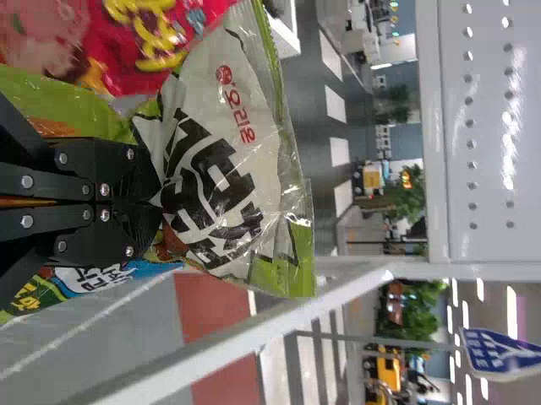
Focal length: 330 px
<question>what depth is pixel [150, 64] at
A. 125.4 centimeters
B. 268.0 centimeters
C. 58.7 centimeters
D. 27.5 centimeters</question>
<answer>D.</answer>
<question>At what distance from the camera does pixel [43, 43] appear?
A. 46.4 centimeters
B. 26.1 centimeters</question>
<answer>B.</answer>
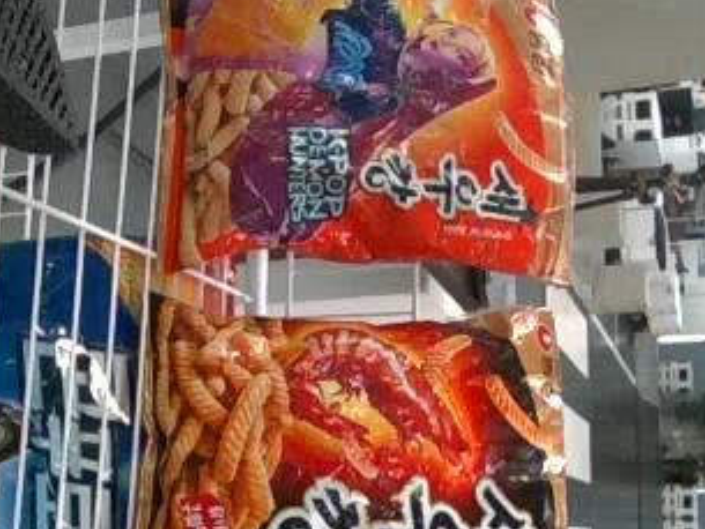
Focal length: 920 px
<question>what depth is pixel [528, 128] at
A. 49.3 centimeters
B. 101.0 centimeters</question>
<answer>A.</answer>
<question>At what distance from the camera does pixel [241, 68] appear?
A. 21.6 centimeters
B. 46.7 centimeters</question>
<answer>B.</answer>
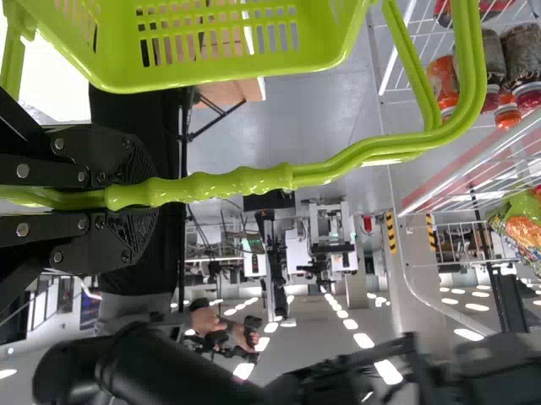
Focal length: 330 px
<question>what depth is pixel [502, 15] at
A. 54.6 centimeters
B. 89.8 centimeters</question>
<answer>A.</answer>
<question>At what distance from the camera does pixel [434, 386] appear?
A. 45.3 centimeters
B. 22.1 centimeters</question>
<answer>B.</answer>
